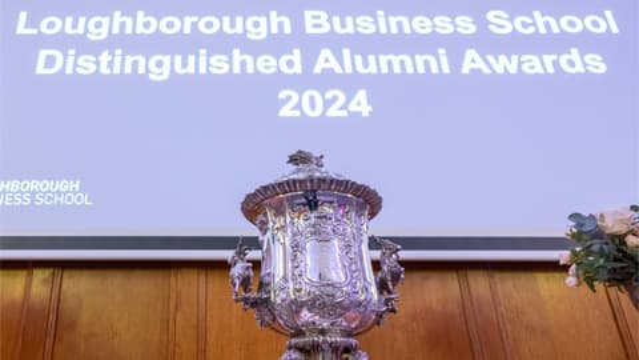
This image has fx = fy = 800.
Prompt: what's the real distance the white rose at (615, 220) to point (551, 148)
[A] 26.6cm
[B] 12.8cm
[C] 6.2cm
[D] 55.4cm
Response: [D]

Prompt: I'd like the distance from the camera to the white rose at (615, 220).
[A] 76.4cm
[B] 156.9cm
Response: [B]

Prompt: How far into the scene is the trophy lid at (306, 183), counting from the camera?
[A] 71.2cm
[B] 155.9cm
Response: [B]

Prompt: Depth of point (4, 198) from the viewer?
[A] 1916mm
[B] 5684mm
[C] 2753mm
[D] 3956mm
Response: [A]

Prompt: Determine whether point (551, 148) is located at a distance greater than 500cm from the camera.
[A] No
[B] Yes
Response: [A]

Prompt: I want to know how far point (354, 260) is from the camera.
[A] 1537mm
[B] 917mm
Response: [A]

